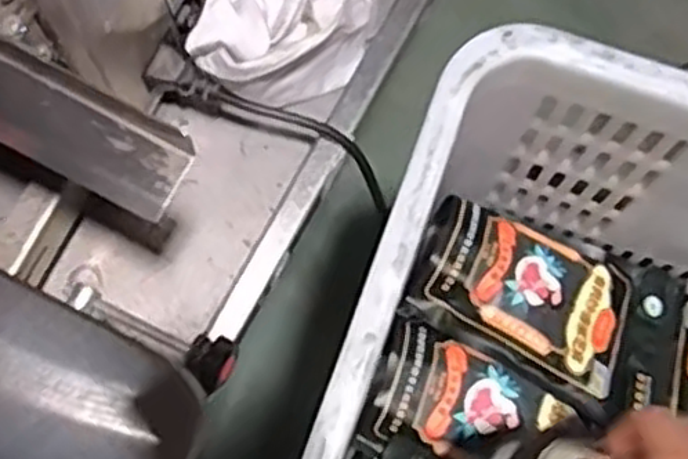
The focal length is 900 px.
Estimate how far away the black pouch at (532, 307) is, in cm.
65.0
